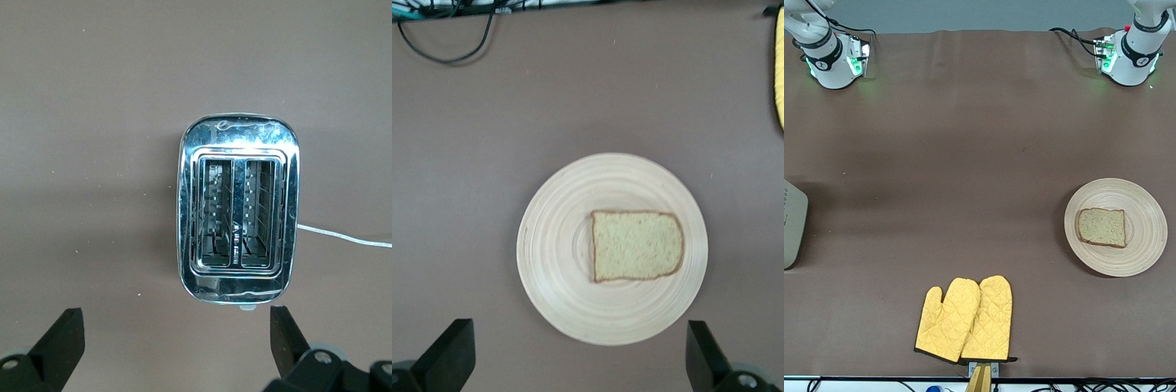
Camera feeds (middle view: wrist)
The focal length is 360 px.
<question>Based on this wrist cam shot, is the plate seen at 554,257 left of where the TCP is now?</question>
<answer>Yep</answer>
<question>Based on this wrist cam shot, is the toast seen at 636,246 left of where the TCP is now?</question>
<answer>Nope</answer>
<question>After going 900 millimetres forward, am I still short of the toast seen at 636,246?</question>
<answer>Nope</answer>
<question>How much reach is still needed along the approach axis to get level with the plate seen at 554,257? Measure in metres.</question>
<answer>Still 0.419 metres.</answer>
